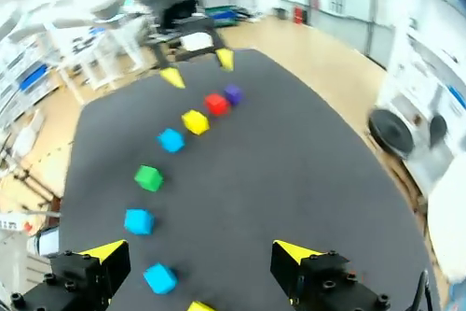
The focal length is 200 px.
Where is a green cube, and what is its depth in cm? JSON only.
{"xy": [148, 176], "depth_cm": 32.5}
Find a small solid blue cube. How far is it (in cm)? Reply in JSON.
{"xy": [160, 278], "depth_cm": 22.9}
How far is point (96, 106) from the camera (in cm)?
56.1
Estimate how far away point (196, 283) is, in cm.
24.6
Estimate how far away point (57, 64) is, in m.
2.715
